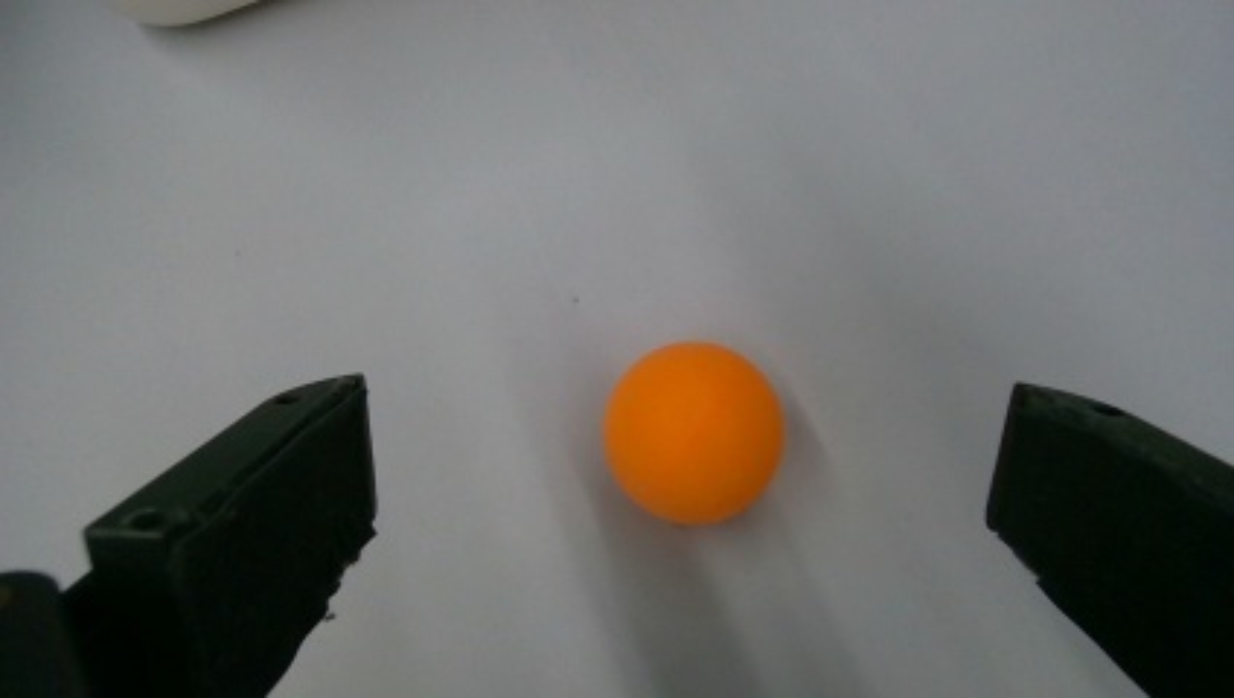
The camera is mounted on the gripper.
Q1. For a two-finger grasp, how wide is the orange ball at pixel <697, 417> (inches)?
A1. That'd be about 1.4 in.

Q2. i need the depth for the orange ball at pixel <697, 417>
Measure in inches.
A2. It's about 4.9 in away.

